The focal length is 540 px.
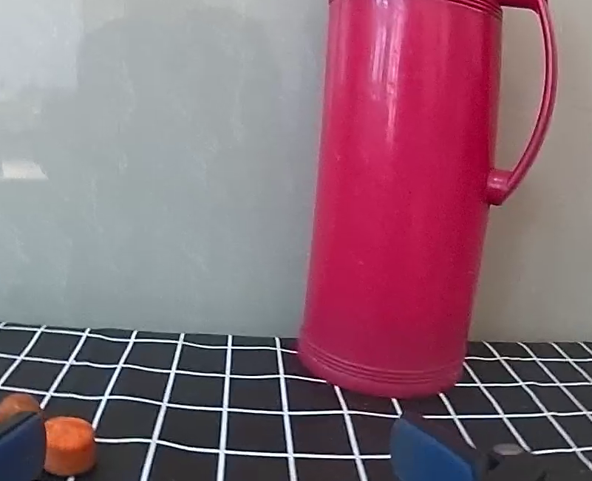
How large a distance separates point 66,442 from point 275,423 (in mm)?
132

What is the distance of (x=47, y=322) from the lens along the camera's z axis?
18.06 inches

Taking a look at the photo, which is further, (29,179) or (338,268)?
(29,179)

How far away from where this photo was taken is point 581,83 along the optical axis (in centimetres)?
47.1

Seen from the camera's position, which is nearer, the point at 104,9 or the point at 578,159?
the point at 104,9

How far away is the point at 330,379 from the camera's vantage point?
15.18 inches

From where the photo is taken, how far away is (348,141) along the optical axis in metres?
0.370

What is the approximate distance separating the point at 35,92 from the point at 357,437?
14.70 inches

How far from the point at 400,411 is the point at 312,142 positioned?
0.228 meters

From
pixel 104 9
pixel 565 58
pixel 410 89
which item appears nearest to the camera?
pixel 410 89

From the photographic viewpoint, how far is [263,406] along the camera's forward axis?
0.347 meters

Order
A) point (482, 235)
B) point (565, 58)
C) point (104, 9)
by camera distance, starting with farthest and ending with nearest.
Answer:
1. point (565, 58)
2. point (104, 9)
3. point (482, 235)

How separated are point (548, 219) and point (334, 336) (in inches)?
10.14

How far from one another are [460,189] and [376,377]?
14.0cm

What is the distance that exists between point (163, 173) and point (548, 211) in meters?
0.357

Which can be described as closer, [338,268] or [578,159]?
[338,268]

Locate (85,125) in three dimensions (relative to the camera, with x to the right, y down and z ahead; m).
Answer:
(-0.175, -0.100, 0.433)

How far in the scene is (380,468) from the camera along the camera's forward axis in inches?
11.36

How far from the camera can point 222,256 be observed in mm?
467

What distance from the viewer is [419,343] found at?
0.372m

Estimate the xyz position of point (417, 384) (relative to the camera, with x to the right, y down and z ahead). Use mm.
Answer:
(87, 100, 373)

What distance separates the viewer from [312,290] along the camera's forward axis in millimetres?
411

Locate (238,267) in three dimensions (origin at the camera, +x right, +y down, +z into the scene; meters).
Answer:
(-0.049, 0.023, 0.470)
